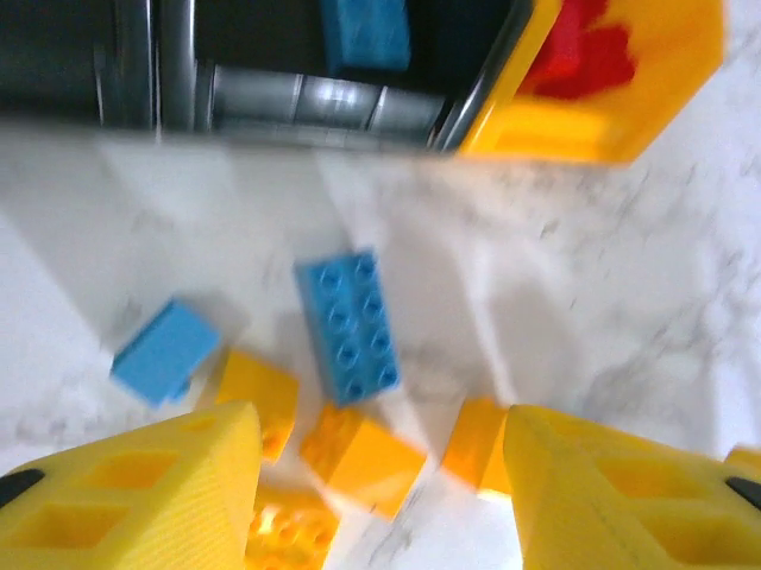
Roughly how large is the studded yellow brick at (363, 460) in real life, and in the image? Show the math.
True size ≈ 4.8 cm
Opposite edges: (314, 430), (410, 490)
Size in pixels = √((410 − 314)² + (490 − 430)²) = 113 px
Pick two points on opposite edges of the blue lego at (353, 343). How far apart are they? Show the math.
True size ≈ 6.0 cm
Opposite edges: (333, 258), (367, 397)
Size in pixels = √((367 − 333)² + (397 − 258)²) = 143 px
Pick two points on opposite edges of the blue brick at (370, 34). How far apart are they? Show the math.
True size ≈ 3.6 cm
Opposite edges: (325, 37), (410, 33)
Size in pixels = √((410 − 325)² + (37 − 33)²) = 85 px
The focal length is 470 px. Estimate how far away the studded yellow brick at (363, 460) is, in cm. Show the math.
Distance = focal length × true size ÷ size in pixels = 470 × 4.8 ÷ 113 = 20.0 cm
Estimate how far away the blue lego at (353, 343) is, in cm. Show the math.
Distance = focal length × true size ÷ size in pixels = 470 × 6.0 ÷ 143 = 19.7 cm
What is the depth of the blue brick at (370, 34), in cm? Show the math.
Distance = focal length × true size ÷ size in pixels = 470 × 3.6 ÷ 85 = 19.9 cm
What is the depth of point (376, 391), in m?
0.202
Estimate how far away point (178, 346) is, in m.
0.156
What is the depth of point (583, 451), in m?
0.071
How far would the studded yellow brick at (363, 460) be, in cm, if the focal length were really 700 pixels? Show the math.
Distance = focal length × true size ÷ size in pixels = 700 × 4.8 ÷ 113 = 29.7 cm
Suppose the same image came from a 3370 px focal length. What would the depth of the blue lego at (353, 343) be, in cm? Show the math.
Distance = focal length × true size ÷ size in pixels = 3370 × 6.0 ÷ 143 = 141.4 cm
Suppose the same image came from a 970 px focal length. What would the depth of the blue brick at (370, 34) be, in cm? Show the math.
Distance = focal length × true size ÷ size in pixels = 970 × 3.6 ÷ 85 = 41.1 cm
